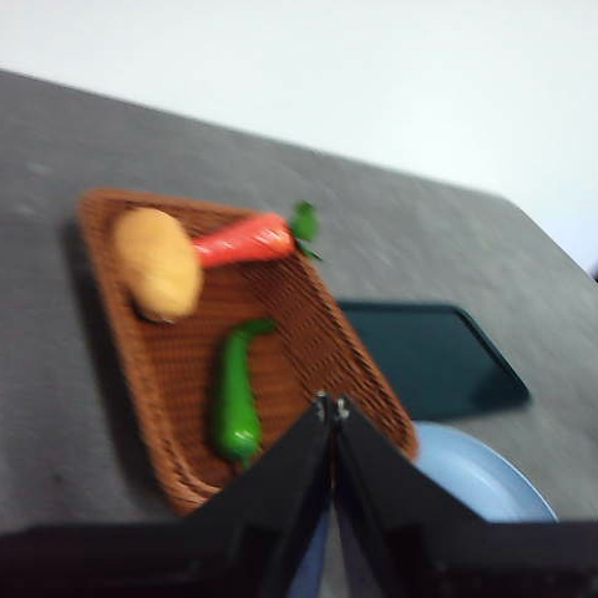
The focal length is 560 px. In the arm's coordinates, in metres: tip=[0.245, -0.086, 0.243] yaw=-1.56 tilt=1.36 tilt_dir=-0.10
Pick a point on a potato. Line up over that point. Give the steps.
Potato: pixel (157, 256)
Spot straight below the gripper: below the picture
Error right in the picture ~ -0.066 m
Error up in the picture ~ 0.260 m
Picture right, in the arm's axes = (cos(yaw), sin(yaw)) = (cos(-1.56), sin(-1.56)) = (0.011, -1.000)
Picture up, in the arm's axes = (-sin(yaw), cos(yaw)) = (1.000, 0.011)
Move = error right * picture right + error up * picture up = -0.066 * (0.011, -1.000) + 0.260 * (1.000, 0.011) = (0.259, 0.069) m
Goal = tip + move = (0.245, -0.086) + (0.259, 0.069) = (0.504, -0.017) m
Distance to move = sqrt(0.259**2 + 0.069**2) = 0.268 m
Lined up before moving (within 0.02 m)? 0.268 >= 0.02, so no
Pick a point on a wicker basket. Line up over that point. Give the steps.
Wicker basket: pixel (315, 351)
Spot straight below the gripper: below the picture
Error right in the picture ~ 0.077 m
Error up in the picture ~ 0.271 m
Picture right, in the arm's axes = (cos(yaw), sin(yaw)) = (cos(-1.56), sin(-1.56)) = (0.011, -1.000)
Picture up, in the arm's axes = (-sin(yaw), cos(yaw)) = (1.000, 0.011)
Move = error right * picture right + error up * picture up = 0.077 * (0.011, -1.000) + 0.271 * (1.000, 0.011) = (0.272, -0.074) m
Goal = tip + move = (0.245, -0.086) + (0.272, -0.074) = (0.517, -0.160) m
Distance to move = sqrt(0.272**2 + (-0.074)**2) = 0.282 m
Lined up before moving (within 0.02 m)? 0.282 >= 0.02, so no
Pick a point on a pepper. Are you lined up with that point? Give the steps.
Pepper: pixel (236, 420)
Spot straight below the gripper: below the picture
Error right in the picture ~ 0.020 m
Error up in the picture ~ 0.167 m
Picture right, in the arm's axes = (cos(yaw), sin(yaw)) = (cos(-1.56), sin(-1.56)) = (0.011, -1.000)
Picture up, in the arm's axes = (-sin(yaw), cos(yaw)) = (1.000, 0.011)
Move = error right * picture right + error up * picture up = 0.020 * (0.011, -1.000) + 0.167 * (1.000, 0.011) = (0.167, -0.018) m
Goal = tip + move = (0.245, -0.086) + (0.167, -0.018) = (0.412, -0.104) m
Distance to move = sqrt(0.167**2 + (-0.018)**2) = 0.168 m
Lined up (within 0.02 m)? 0.168 >= 0.02, so no
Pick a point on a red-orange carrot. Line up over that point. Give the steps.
Red-orange carrot: pixel (261, 237)
Spot straight below the gripper: below the picture
Error right in the picture ~ 0.004 m
Error up in the picture ~ 0.350 m
Picture right, in the arm's axes = (cos(yaw), sin(yaw)) = (cos(-1.56), sin(-1.56)) = (0.011, -1.000)
Picture up, in the arm's axes = (-sin(yaw), cos(yaw)) = (1.000, 0.011)
Move = error right * picture right + error up * picture up = 0.004 * (0.011, -1.000) + 0.350 * (1.000, 0.011) = (0.350, 0.000) m
Goal = tip + move = (0.245, -0.086) + (0.350, 0.000) = (0.595, -0.086) m
Distance to move = sqrt(0.350**2 + 0.000**2) = 0.350 m
Lined up before moving (within 0.02 m)? 0.350 >= 0.02, so no
